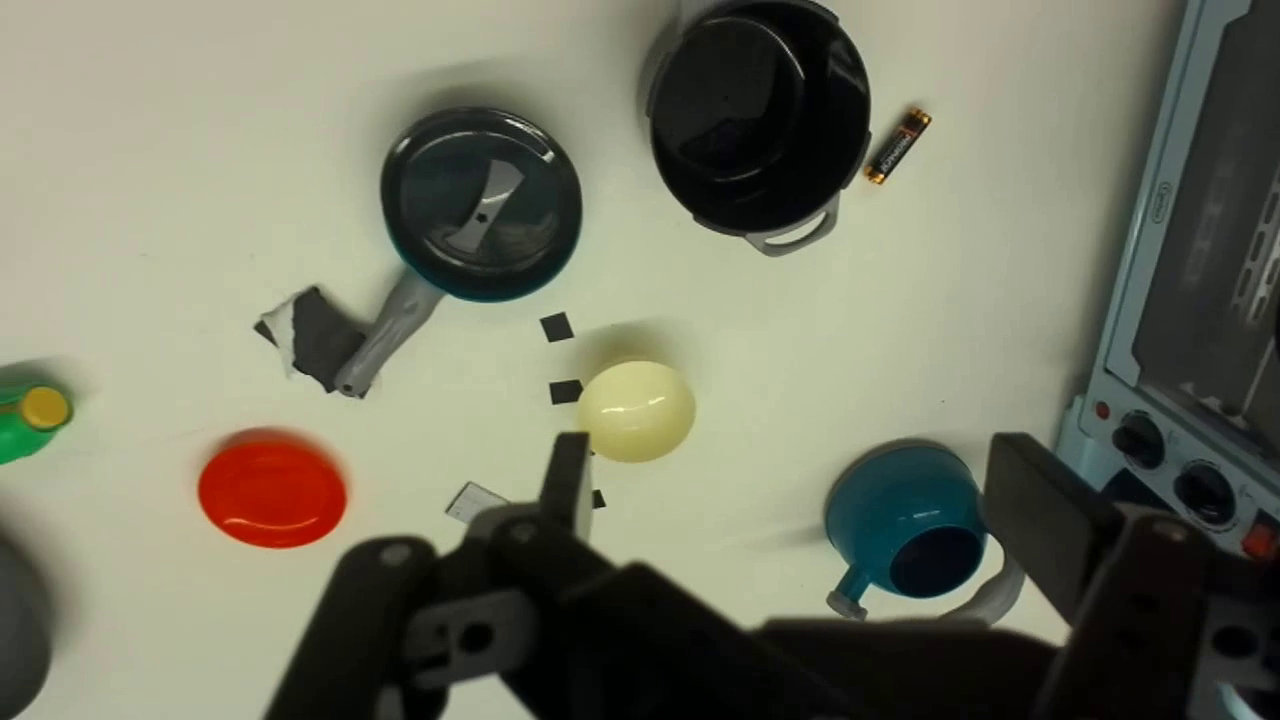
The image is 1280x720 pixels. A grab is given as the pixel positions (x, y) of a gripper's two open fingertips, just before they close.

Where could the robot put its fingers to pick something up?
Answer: [[573, 408], [696, 378]]

